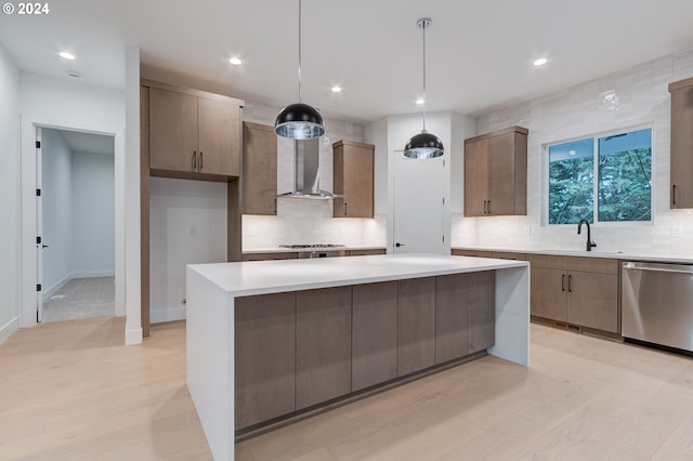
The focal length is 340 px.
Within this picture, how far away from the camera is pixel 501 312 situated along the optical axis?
120 inches

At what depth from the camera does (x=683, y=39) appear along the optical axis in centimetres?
318

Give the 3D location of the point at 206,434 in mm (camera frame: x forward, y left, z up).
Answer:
(1883, 766, -1115)

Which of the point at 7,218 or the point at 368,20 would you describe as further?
the point at 7,218

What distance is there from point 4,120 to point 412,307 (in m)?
4.39

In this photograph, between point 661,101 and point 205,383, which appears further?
point 661,101

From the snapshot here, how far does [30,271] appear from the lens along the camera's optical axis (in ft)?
13.1

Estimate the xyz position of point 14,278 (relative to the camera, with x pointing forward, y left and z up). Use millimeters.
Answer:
(3789, 3649, -530)

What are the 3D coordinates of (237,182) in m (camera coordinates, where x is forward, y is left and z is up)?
(4.20, 1.32, 0.59)

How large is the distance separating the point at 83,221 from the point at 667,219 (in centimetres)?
1020

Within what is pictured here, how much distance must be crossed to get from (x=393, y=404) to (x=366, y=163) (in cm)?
393

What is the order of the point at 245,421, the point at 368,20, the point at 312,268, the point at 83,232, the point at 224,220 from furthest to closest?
1. the point at 83,232
2. the point at 224,220
3. the point at 368,20
4. the point at 312,268
5. the point at 245,421

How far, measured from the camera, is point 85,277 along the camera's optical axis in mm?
7758

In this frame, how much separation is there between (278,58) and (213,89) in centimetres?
124

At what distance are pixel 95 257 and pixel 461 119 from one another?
837 centimetres

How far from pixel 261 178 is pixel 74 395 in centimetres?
292

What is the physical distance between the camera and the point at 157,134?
11.9ft

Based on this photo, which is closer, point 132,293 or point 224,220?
point 132,293

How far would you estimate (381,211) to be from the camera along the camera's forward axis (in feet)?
17.9

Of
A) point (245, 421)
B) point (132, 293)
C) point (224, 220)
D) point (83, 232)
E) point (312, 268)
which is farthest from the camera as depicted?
point (83, 232)

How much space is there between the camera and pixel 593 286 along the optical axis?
3.62 metres

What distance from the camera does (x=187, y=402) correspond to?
2.27 meters

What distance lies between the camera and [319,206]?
5.40 meters
